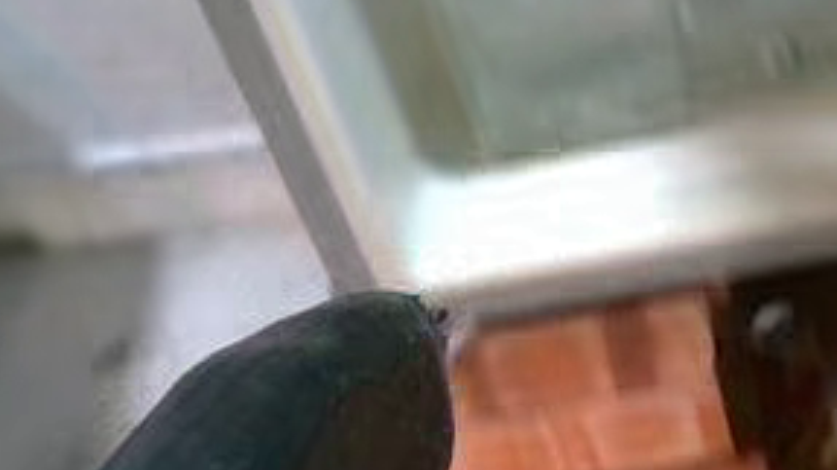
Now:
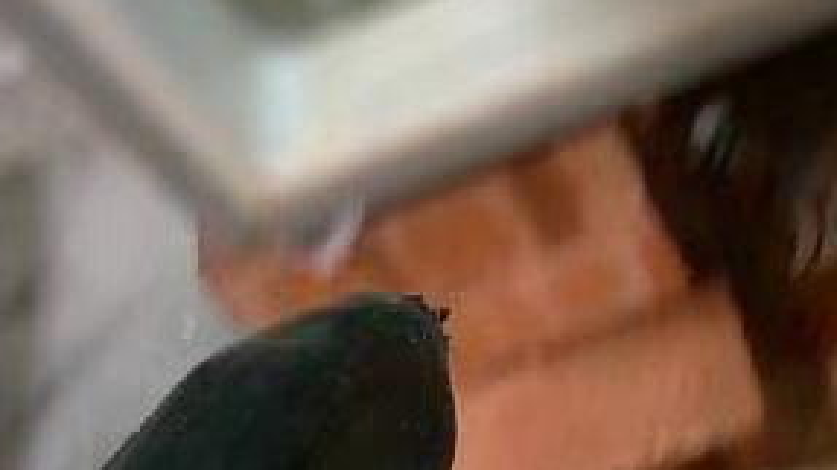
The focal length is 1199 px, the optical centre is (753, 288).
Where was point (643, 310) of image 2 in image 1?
[689, 464]
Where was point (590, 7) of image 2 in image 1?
[704, 194]
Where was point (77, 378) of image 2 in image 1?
hidden
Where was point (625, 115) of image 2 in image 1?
[710, 292]
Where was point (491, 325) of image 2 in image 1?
[554, 449]
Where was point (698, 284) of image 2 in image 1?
[740, 452]
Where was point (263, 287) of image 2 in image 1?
hidden
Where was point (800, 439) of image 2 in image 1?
out of view
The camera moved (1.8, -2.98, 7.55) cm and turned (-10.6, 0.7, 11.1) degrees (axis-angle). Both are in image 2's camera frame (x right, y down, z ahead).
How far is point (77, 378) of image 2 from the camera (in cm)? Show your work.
In image 1: hidden, so can't triangulate
Depth ~ 79.5 cm
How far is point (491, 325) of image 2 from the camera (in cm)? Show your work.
In image 1: (554, 449)
Lens distortion: small
With the camera's turn undone = (554, 449) rotated by (10.6, -0.7, -11.1) degrees = (554, 264)
Shift in x = 554 - 491 = 63 px
Pixels from centre = 554 - 753 = -199 px
Depth = (focal length * move right - pixels from centre * move ahead) / shift = (1199 * 1.8 - (-199) * 7.55) / 63 = (2158.2 - (-1502.45)) / 63 = 3660.65 / 63 = 58.1 cm
